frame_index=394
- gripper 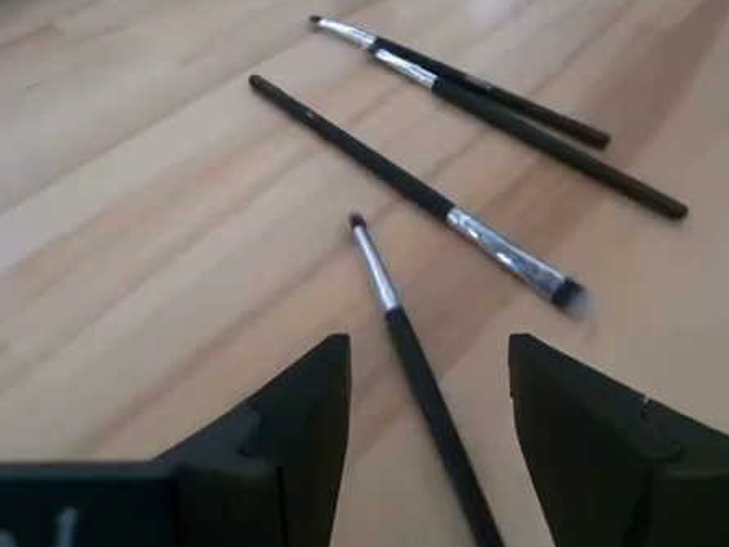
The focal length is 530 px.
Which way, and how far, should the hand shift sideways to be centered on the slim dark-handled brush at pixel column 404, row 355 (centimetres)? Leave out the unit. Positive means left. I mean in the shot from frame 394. +0.5
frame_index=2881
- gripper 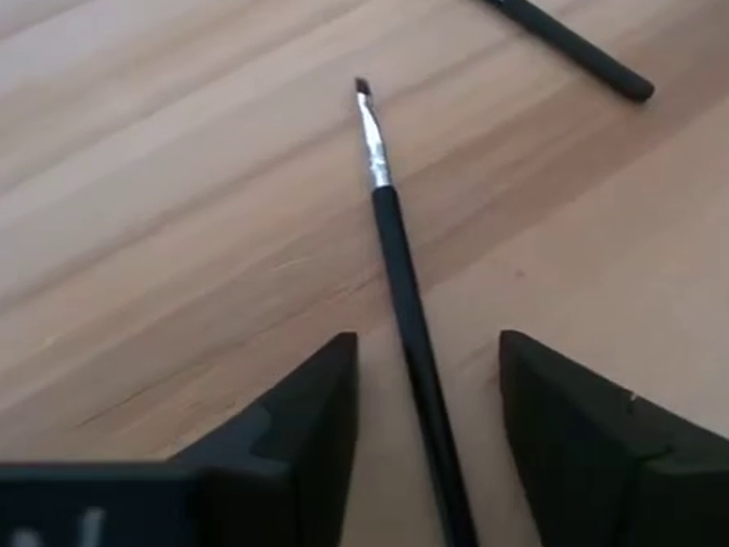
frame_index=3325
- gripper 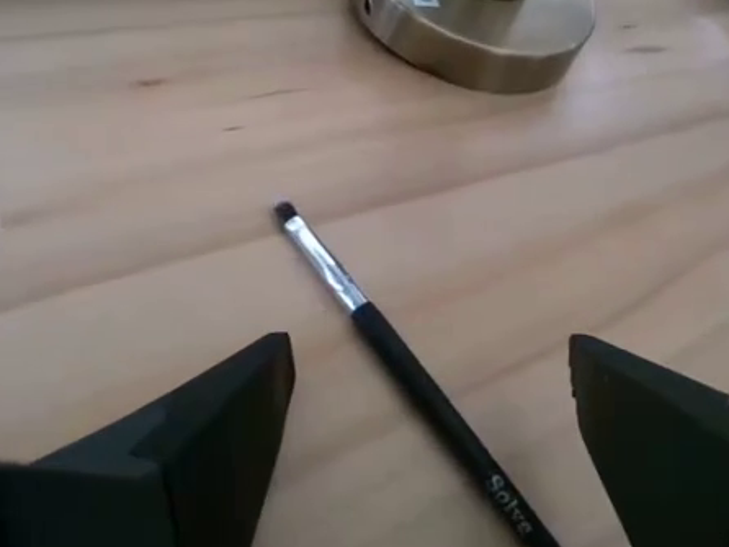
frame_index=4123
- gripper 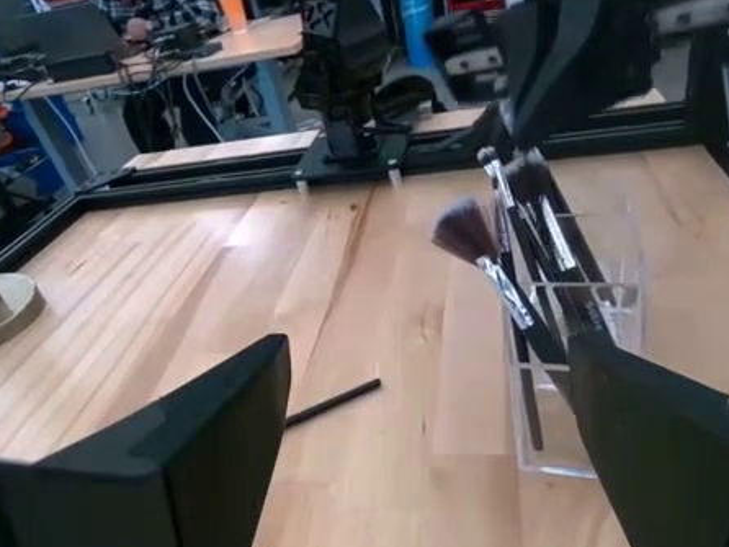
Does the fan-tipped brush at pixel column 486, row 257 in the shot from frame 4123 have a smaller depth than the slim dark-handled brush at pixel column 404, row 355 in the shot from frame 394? no
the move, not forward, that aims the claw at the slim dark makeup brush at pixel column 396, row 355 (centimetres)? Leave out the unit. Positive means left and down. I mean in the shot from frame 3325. [+0.7, -0.2]
